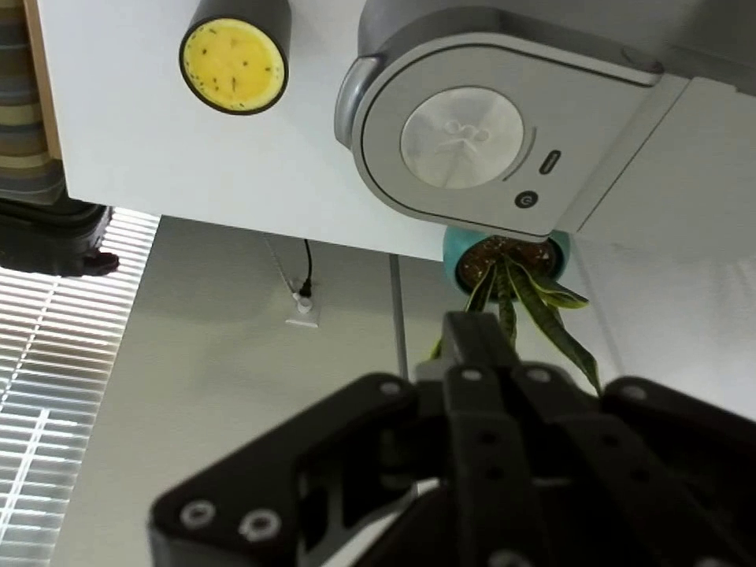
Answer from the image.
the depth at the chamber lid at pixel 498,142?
Looks like 29.2 centimetres.
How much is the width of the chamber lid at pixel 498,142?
Around 6.2 centimetres, I'd say.
